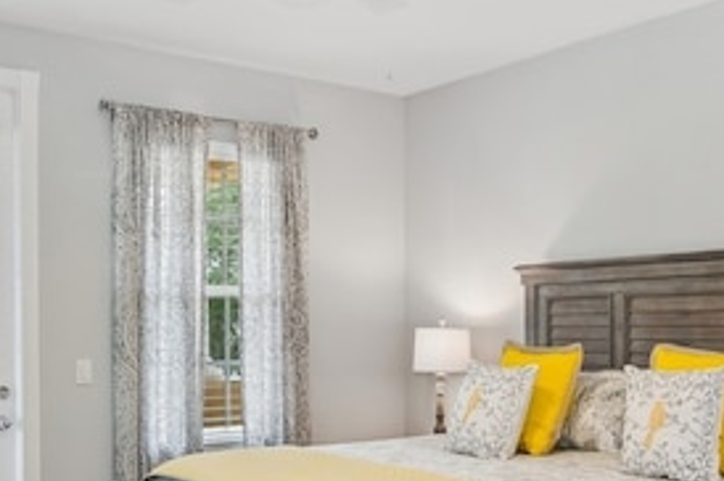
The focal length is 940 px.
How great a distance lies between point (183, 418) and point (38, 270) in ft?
3.29

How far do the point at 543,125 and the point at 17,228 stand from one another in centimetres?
261

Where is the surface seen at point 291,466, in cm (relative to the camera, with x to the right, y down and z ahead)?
(-24, 77, 312)

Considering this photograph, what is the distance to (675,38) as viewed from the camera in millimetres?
4232

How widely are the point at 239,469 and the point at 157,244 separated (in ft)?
5.83

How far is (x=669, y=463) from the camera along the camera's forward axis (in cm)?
297

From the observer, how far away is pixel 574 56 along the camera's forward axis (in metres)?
4.70

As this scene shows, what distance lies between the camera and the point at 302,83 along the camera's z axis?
5.30m

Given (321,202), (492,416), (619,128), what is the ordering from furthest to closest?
(321,202), (619,128), (492,416)

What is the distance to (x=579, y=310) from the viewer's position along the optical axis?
4476 mm

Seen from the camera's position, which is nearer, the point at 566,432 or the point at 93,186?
the point at 566,432

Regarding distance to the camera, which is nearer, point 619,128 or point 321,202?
point 619,128

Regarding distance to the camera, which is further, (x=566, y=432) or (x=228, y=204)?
(x=228, y=204)

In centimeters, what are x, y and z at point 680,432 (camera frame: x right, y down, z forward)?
(104, 63, 300)

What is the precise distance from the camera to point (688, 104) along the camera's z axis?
164 inches

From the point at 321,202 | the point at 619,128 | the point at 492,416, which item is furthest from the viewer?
the point at 321,202

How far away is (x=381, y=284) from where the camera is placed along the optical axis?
554 cm

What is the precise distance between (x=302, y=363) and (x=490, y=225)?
1266mm

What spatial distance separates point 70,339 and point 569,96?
2.69 metres

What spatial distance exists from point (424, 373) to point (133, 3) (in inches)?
103

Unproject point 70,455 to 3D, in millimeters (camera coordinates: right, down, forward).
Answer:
(-1368, 1015, 4328)

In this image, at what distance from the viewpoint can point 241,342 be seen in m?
4.91

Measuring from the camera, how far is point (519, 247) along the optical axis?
495 centimetres
